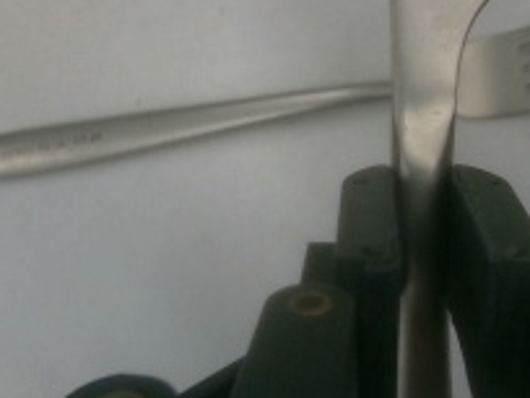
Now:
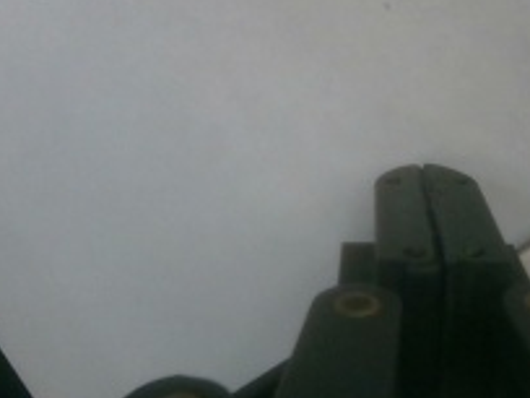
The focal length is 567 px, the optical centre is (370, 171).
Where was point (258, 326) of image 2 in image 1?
[60, 338]
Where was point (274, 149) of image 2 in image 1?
[59, 210]
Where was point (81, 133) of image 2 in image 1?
out of view
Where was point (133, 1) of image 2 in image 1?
out of view
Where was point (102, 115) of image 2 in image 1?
out of view
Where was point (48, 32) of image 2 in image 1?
out of view
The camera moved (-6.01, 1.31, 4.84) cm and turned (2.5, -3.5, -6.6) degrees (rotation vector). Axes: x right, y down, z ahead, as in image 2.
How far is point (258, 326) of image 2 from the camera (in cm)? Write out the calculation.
In image 1: (60, 338)
Lens distortion: small
With the camera's turn undone = (60, 338) rotated by (-2.5, 3.5, 6.6) degrees = (82, 325)
Parallax in x = 82 - 258 = -176 px
Pixels from centre = 82 - 370 = -288 px
Depth = (focal length · move right - pixels from centre · move ahead) / parallax = (567 · (-6.01) - (-288) · 4.84) / (-176) = (-3407.67 - (-1393.92)) / (-176) = -2013.75 / (-176) = 11.4 cm
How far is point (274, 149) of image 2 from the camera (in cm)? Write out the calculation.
In image 1: (59, 210)
Lens distortion: small
With the camera's turn undone = (59, 210) rotated by (-2.5, 3.5, 6.6) degrees = (98, 200)
Parallax in x = 98 - 274 = -176 px
Pixels from centre = 98 - 370 = -272 px
Depth = (focal length · move right - pixels from centre · move ahead) / parallax = (567 · (-6.01) - (-272) · 4.84) / (-176) = (-3407.67 - (-1316.48)) / (-176) = -2091.19 / (-176) = 11.9 cm
